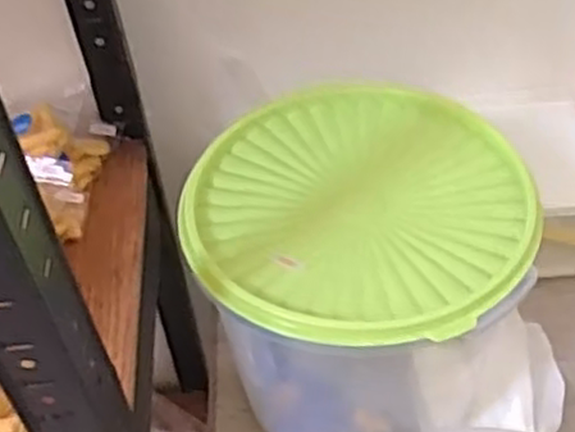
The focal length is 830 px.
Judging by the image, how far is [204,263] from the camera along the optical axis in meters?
0.464

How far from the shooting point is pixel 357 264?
46.3 centimetres

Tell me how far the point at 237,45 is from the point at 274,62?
1.22 inches

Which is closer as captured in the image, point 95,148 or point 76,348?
point 76,348

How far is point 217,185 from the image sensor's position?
0.522 m

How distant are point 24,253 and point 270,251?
0.157 metres

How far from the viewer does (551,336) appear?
636 mm

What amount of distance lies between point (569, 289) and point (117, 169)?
0.375 metres

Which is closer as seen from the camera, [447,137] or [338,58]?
[447,137]

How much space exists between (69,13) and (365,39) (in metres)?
0.216

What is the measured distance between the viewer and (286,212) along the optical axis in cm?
50.5

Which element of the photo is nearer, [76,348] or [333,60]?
[76,348]

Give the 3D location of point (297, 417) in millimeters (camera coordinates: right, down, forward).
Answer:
(8, 140, 572)

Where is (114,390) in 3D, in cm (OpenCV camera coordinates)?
(-9.3, 9.6, 46.1)

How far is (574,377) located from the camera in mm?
611

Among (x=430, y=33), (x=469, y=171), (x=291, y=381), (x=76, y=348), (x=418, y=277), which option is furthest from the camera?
(x=430, y=33)

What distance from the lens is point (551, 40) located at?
2.085 ft

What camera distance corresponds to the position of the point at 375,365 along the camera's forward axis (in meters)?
0.595

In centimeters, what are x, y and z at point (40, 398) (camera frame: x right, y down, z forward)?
(-11.7, 8.7, 40.6)

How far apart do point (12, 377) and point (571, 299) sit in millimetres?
447

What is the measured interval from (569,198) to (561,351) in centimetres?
12.1

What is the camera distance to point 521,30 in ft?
2.052

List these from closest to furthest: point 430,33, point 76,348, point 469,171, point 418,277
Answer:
1. point 76,348
2. point 418,277
3. point 469,171
4. point 430,33
